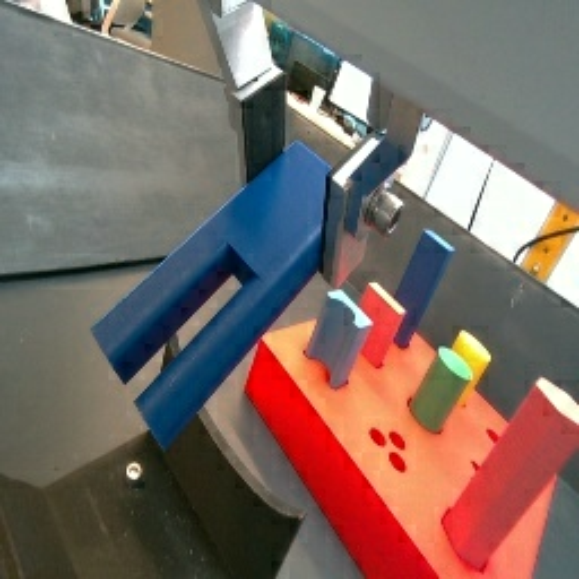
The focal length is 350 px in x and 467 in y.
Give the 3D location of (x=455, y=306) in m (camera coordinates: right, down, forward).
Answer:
(0.258, 0.019, 0.523)

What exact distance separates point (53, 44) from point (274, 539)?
41.7 centimetres

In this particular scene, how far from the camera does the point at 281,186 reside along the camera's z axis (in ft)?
0.459

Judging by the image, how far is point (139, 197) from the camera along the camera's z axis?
0.413 metres

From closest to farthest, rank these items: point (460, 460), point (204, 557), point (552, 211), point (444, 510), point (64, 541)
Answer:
point (64, 541)
point (204, 557)
point (444, 510)
point (460, 460)
point (552, 211)

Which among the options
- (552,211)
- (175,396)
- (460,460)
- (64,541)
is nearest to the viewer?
(175,396)

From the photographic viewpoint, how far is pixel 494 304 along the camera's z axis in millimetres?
498

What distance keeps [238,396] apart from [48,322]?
0.560 feet

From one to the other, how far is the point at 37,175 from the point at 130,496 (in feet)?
0.835

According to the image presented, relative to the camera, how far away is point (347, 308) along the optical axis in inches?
11.99

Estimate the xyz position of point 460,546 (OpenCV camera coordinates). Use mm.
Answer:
(119, 130, 235)

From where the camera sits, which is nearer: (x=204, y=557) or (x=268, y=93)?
(x=268, y=93)

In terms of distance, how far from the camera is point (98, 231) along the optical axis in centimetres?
37.0

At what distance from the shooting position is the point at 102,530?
0.668ft

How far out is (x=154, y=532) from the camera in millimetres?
213

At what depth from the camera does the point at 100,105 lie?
0.396 m

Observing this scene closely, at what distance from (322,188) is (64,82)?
0.363 m

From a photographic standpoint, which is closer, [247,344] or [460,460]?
[247,344]

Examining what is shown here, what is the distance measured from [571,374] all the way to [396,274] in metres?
0.246

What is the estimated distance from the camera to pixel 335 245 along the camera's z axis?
0.119 meters

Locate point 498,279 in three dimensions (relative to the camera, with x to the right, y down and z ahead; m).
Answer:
(0.307, -0.011, 0.497)

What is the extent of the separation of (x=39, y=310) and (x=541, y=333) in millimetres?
582
